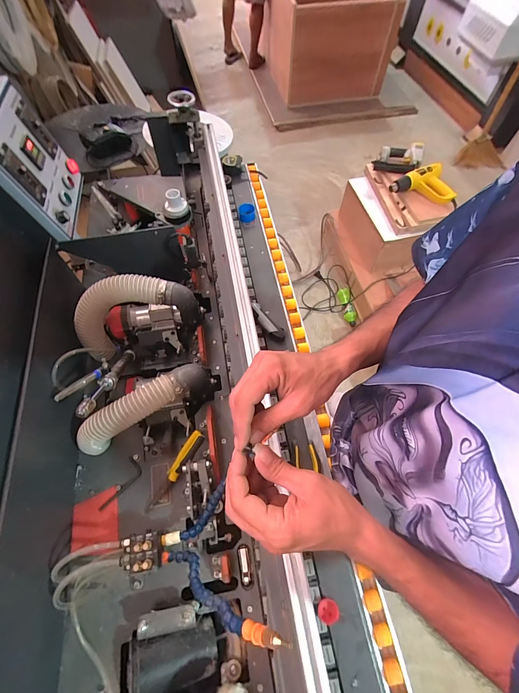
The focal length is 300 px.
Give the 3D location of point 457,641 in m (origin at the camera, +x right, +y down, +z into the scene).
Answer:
(0.176, 0.262, 0.266)

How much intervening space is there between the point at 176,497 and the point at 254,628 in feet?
1.03

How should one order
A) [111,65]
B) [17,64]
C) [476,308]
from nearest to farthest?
[476,308]
[17,64]
[111,65]

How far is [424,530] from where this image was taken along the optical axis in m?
0.26

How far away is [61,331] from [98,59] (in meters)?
1.71

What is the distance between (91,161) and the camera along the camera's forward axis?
102.2 centimetres

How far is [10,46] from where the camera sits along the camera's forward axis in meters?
0.95

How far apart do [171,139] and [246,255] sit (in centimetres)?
40.4

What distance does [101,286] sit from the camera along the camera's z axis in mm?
586

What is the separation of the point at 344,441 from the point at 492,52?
2.49 metres

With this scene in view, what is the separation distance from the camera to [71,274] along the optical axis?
708mm

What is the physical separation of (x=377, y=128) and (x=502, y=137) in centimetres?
81.7

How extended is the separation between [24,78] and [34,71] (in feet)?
0.16

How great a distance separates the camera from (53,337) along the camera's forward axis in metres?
0.67

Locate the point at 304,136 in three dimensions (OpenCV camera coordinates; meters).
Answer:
(0.342, -1.606, 2.288)

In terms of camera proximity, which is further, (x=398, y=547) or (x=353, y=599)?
(x=353, y=599)

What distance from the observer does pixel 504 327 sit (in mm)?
198

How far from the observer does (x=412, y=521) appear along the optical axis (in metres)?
0.29

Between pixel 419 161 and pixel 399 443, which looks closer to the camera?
pixel 399 443

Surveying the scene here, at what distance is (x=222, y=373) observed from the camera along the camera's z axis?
69.6 centimetres

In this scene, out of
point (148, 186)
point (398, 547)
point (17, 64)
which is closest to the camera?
point (398, 547)

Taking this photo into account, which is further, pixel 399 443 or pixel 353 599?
pixel 353 599

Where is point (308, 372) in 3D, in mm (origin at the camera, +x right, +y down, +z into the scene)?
(49, 26, 302)
